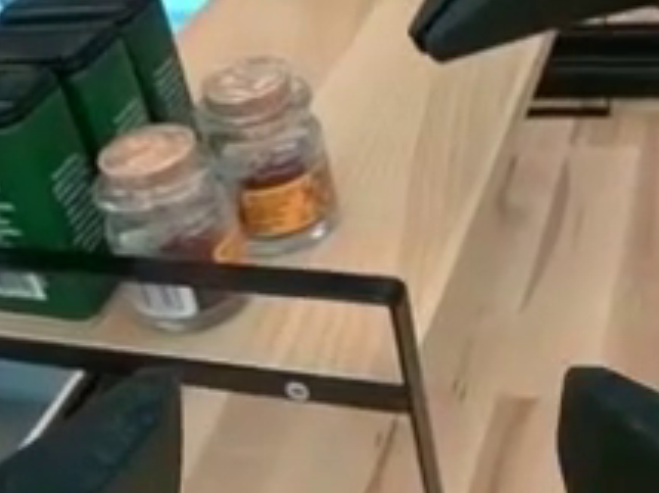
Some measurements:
Of the spot at pixel <157, 44> and the spot at pixel <436, 81>, the shallower in depth is the spot at pixel <157, 44>.
From where the picture was taken, the spot at pixel <4, 26> is about 13 inches away.
From the viewpoint of this photo, the spot at pixel <449, 188> is 14 inches away.
From the viewpoint of this photo, the spot at pixel <185, 292> is 12 inches away.
The scene depth at the spot at pixel <445, 68> is 17 inches.
The camera sees the spot at pixel <179, 173> at a depth of 11 inches.
The vector from the spot at pixel <157, 44> to the spot at pixel <449, 188> has a length of 5 inches.
